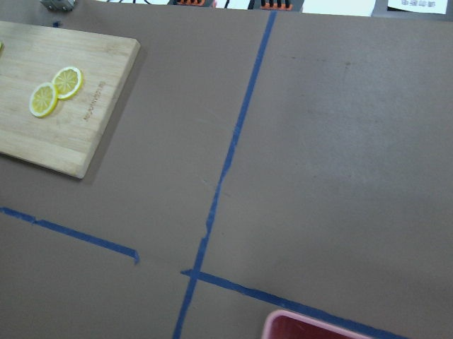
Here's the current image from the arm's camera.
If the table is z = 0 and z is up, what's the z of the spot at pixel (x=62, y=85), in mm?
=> Around 18 mm
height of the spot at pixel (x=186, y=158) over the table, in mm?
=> Around 0 mm
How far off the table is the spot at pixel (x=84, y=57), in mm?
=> Around 16 mm
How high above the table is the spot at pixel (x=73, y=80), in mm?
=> Around 18 mm
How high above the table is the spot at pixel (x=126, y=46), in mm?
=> Around 15 mm
